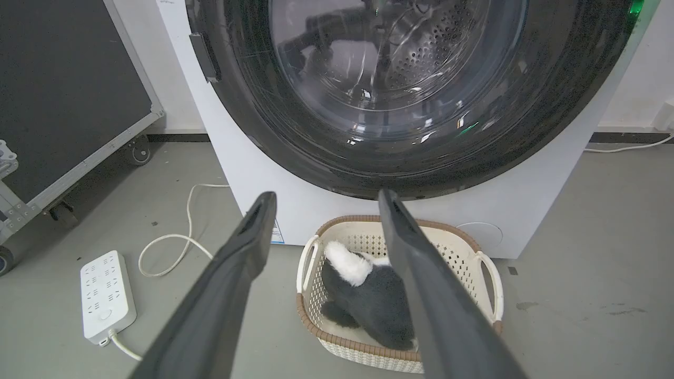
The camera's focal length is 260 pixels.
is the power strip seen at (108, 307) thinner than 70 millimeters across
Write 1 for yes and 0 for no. 0
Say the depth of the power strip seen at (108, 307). It's roughly 548 millimeters from the lens.
